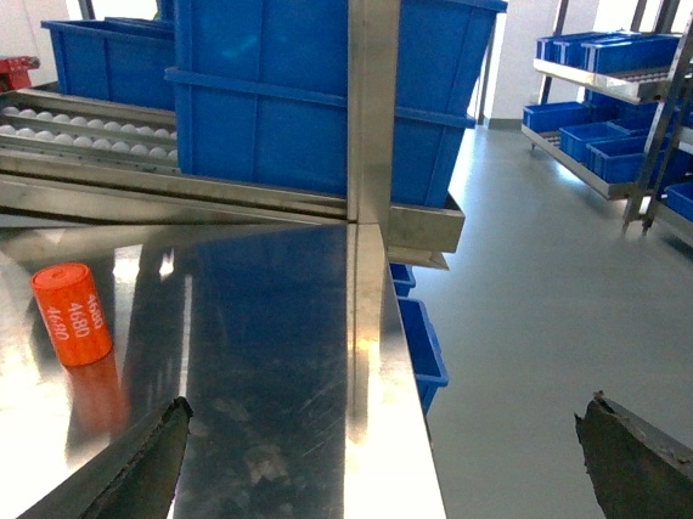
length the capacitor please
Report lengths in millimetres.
approximately 92 mm
